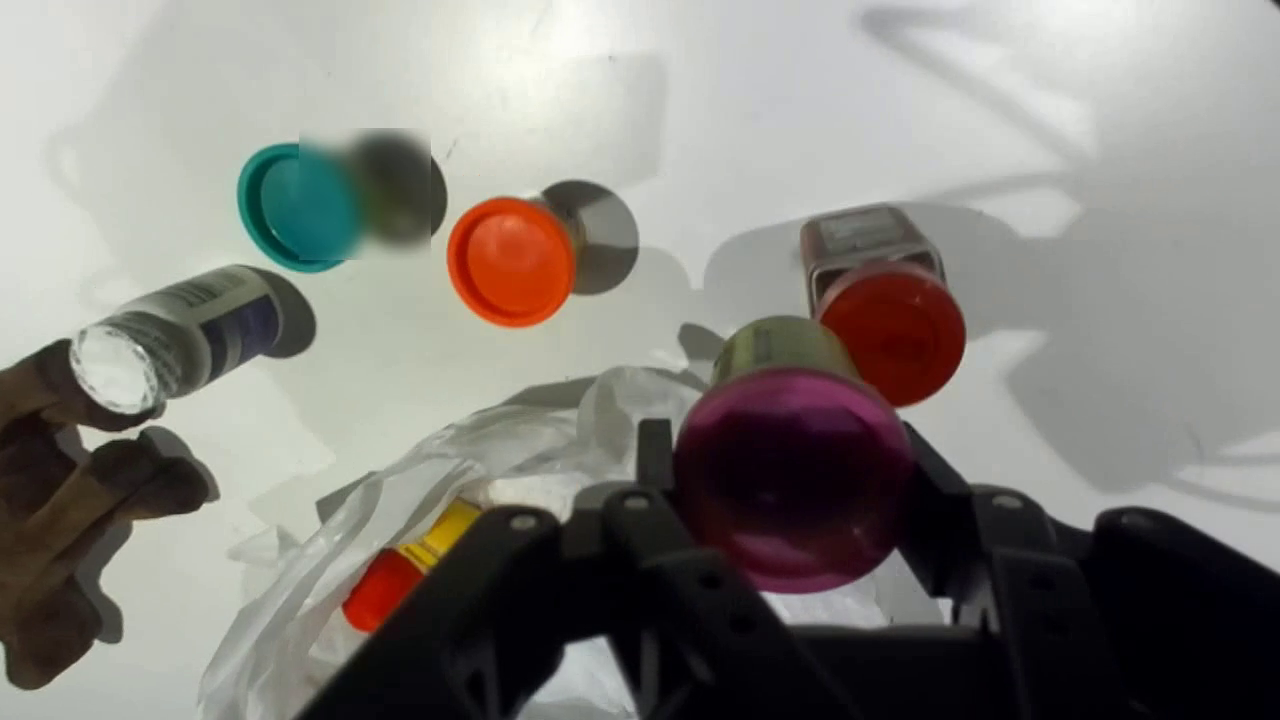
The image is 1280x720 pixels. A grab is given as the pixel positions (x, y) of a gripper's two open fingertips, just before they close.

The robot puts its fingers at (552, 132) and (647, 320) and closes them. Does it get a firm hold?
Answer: No

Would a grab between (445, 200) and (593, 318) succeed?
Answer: Yes

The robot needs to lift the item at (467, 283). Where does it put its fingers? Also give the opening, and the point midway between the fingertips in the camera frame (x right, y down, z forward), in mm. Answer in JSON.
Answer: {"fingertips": [[471, 178], [588, 311]], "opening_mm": 73, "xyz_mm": [-47, -50, 312]}

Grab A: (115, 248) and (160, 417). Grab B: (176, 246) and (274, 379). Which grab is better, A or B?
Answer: A

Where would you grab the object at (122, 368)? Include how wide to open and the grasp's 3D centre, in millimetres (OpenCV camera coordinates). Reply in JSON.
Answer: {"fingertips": [[123, 275], [218, 405]], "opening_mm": 67, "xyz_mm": [-209, -10, 326]}

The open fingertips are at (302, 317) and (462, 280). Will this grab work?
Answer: No

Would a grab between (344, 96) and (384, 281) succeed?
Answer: Yes

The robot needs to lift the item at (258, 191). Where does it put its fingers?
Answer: [[294, 112], [373, 274]]

